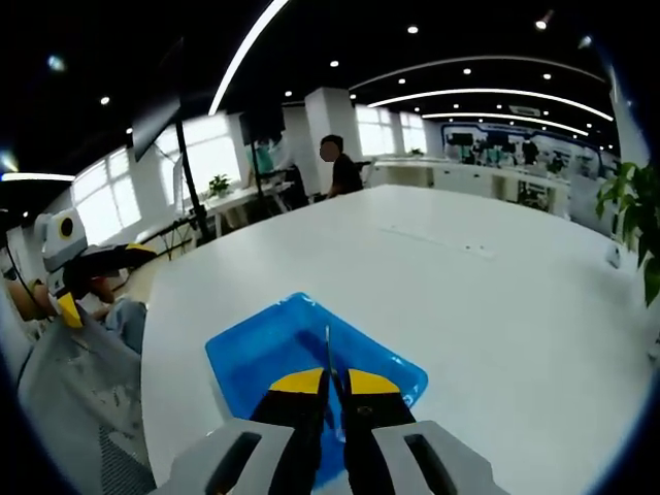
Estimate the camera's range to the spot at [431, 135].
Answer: Roughly 212.9 inches.
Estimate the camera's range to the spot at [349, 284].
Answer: Roughly 13.2 inches.
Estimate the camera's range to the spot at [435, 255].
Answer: Roughly 14.7 inches.
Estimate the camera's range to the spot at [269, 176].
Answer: Roughly 68.0 inches.
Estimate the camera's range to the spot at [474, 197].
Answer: Roughly 29.2 inches.
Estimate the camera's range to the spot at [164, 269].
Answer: Roughly 21.4 inches.
